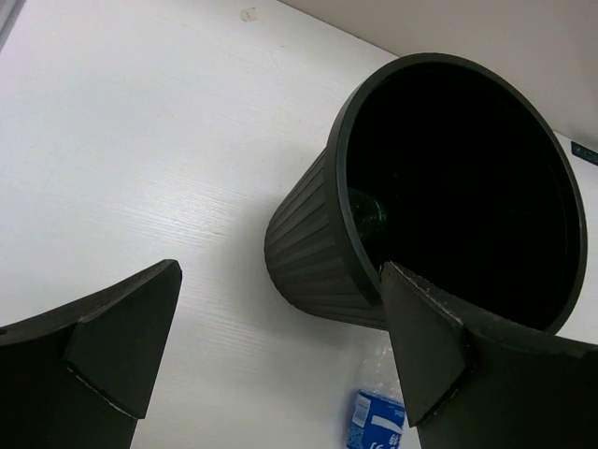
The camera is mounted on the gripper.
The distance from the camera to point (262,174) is 51.1 centimeters.
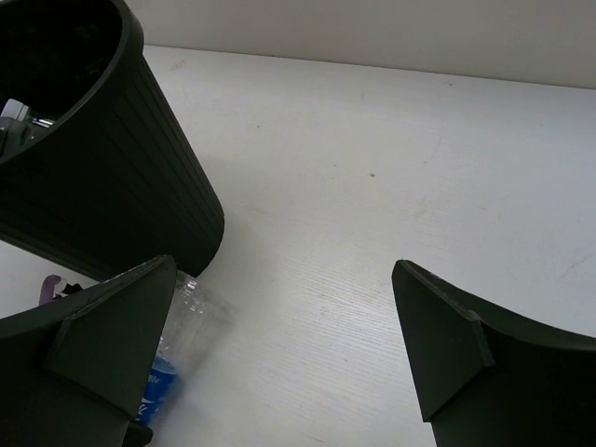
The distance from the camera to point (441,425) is 9.9 centimeters.
